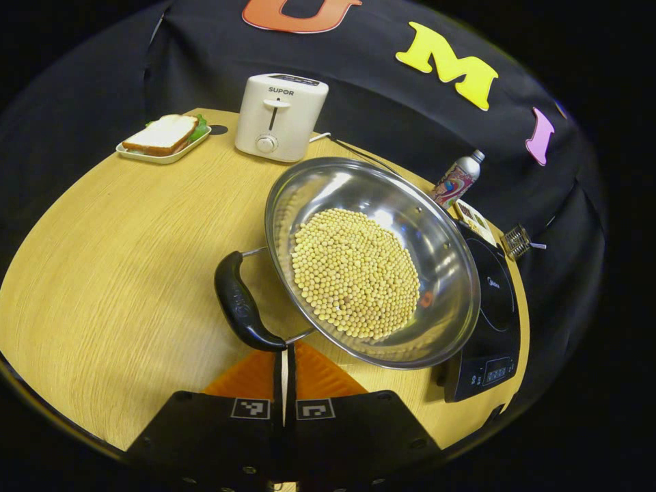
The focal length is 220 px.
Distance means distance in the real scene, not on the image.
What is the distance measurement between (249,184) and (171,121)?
22.2cm

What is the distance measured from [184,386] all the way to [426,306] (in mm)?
279

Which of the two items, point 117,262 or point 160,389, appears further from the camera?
point 117,262

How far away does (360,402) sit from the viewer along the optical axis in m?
0.067

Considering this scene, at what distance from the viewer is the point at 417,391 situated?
0.191 meters

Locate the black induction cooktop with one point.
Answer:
(493, 301)

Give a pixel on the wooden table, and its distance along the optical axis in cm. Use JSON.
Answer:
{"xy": [114, 260], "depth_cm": 14.3}

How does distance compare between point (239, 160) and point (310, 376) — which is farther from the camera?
point (239, 160)

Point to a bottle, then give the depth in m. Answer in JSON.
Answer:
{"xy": [456, 178], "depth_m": 0.396}

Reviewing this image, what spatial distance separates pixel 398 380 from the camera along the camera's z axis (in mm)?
193

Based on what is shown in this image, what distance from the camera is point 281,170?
33.1 centimetres

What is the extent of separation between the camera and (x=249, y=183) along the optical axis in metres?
0.284

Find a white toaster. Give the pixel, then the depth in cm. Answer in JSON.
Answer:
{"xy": [280, 115], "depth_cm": 26.0}

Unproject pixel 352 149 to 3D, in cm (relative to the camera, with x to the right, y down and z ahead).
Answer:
(6.8, -26.1, 47.7)

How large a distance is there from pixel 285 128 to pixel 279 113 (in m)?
0.030

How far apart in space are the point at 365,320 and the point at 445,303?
0.109m

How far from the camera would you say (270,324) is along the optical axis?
18.5 centimetres

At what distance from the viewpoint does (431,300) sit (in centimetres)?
25.3

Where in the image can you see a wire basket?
(516, 238)

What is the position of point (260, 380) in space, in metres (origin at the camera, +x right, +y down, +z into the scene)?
(-0.031, 0.079, 0.088)

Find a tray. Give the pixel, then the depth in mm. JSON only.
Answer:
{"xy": [172, 158], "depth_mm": 240}

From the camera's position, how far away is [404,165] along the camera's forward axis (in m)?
0.647

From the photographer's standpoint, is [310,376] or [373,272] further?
[373,272]
